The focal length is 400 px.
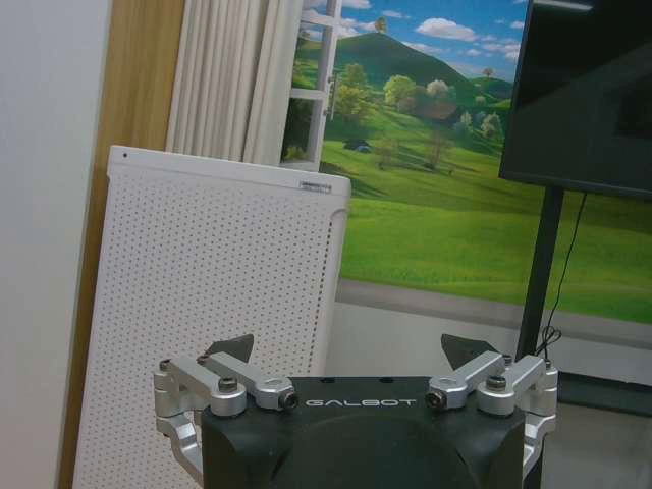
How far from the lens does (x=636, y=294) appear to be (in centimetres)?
132.7

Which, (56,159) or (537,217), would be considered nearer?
(56,159)

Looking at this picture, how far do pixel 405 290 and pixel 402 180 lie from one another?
15.04 inches

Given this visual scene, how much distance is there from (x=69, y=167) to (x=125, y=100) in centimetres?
23.7

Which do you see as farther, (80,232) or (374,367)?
(374,367)

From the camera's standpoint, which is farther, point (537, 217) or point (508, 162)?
point (537, 217)

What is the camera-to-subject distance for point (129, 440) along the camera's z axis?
0.96 m

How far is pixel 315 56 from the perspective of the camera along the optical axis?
1.39 m

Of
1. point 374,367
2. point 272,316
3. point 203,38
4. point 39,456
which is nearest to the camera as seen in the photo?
point 272,316

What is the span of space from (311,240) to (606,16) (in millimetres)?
981

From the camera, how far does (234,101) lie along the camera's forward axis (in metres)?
1.27

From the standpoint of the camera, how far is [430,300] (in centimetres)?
139.3

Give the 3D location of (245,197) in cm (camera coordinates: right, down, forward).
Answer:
(-18.2, -11.8, 90.3)

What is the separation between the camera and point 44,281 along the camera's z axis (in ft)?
3.19

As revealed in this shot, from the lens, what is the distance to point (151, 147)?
1.20 m

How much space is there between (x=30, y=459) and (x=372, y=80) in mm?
1480

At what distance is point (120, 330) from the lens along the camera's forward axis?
949mm

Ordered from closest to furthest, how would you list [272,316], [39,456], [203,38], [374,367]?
[272,316] < [39,456] < [203,38] < [374,367]

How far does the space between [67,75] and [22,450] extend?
0.93 metres

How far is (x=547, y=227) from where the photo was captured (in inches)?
47.63

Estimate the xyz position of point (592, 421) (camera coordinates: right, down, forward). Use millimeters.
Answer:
(917, 590, 1361)

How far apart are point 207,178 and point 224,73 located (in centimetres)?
54.4

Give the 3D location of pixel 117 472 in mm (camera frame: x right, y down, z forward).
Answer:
(-506, 541, 966)
